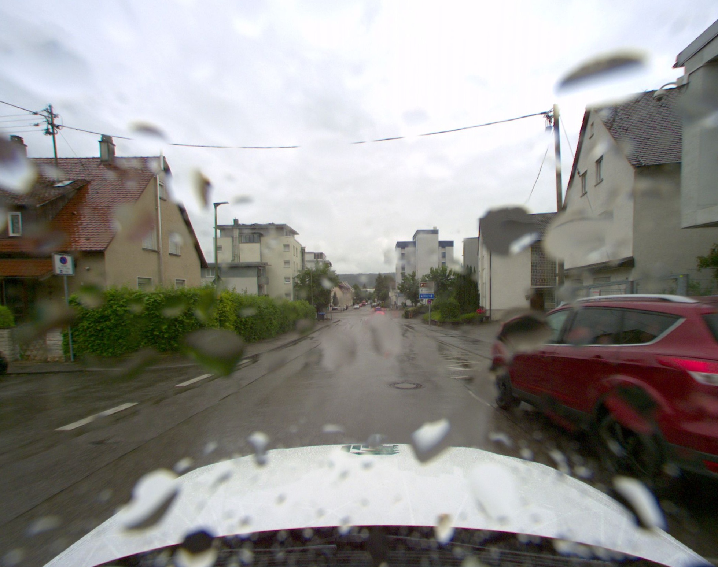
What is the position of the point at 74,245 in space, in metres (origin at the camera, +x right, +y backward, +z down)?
(-11.16, -14.25, -1.42)

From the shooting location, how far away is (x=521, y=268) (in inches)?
1200

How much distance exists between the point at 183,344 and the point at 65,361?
3.43 meters

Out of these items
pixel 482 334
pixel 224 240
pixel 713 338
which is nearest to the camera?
pixel 713 338

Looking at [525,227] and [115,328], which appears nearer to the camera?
[115,328]

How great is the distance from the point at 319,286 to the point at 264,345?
1710 inches

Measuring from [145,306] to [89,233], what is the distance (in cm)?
548

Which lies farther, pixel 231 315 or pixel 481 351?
pixel 231 315

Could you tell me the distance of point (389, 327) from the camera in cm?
3425

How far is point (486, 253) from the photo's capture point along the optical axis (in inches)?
1269

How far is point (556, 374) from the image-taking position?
3.96 meters

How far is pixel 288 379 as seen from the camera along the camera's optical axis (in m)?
8.31

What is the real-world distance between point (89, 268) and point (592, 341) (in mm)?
17117

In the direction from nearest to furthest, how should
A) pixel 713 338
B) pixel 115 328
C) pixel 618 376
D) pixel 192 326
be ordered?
pixel 713 338 < pixel 618 376 < pixel 115 328 < pixel 192 326

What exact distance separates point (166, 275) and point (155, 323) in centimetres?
795

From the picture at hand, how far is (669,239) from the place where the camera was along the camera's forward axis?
44.3 ft

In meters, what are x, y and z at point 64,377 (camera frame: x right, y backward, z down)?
(-7.90, -9.48, 2.52)

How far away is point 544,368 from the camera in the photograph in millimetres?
4243

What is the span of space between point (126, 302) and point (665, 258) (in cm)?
1952

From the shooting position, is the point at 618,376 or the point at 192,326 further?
the point at 192,326

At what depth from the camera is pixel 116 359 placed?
11583mm

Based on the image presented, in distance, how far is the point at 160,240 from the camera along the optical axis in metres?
18.6

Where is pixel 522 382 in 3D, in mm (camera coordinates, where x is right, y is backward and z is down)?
(2250, -4791, 1360)
